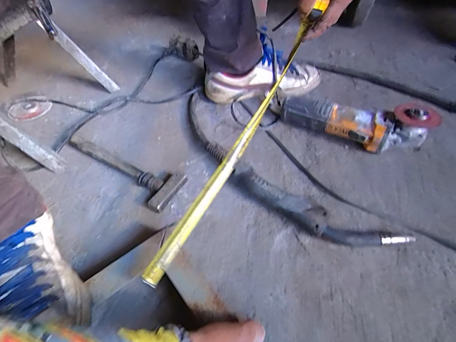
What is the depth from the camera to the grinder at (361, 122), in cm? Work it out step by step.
Opposite edges: (280, 113), (441, 122)
Actual size across the line of sight ≈ 31.7 cm
Size in pixels = √((441 - 280)² + (122 - 113)²) = 161 px
Focal length ≈ 260 px
Depth = focal length · actual size / size in pixels = 260 · 31.7 / 161 = 51.2 cm
